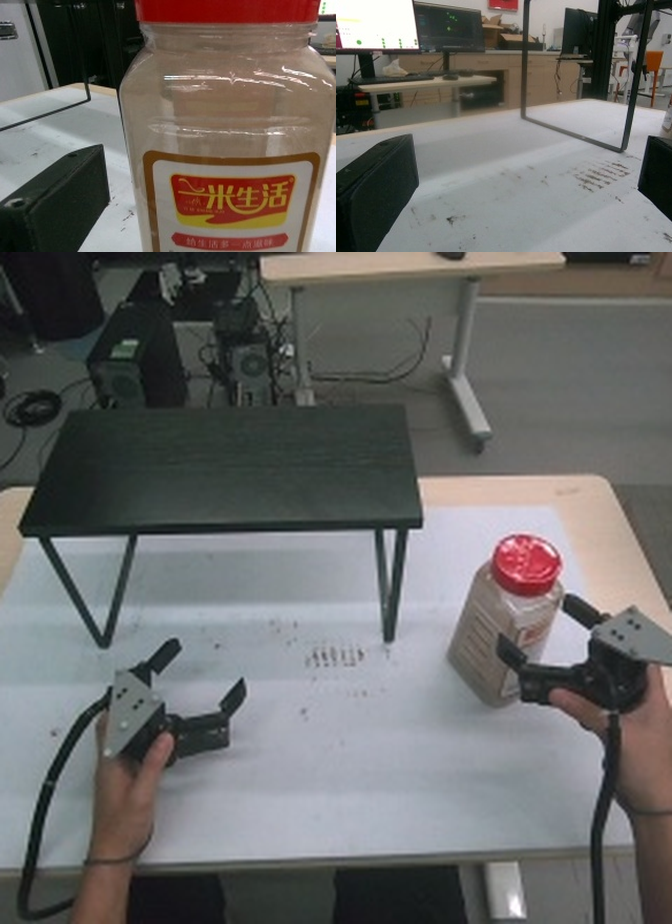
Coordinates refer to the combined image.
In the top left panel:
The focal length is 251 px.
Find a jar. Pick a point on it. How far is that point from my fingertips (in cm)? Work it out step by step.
Where the fingertips would meet: at (225, 152), depth ~ 11.2 cm
Jar: at (227, 151), depth ~ 7.3 cm
Forward = object depth - fingertip depth = 7.3 - 11.2 = -3.9 cm
Right of the fingertips ~ -0.3 cm
Down from the fingertips ~ -0.3 cm
Distance = sqrt(forward**2 + right**2 + down**2) = sqrt((-3.9)**2 + (-0.3)**2 + (-0.3)**2) = 3.9 cm
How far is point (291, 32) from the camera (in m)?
0.071
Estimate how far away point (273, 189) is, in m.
0.078
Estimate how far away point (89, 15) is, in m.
1.845
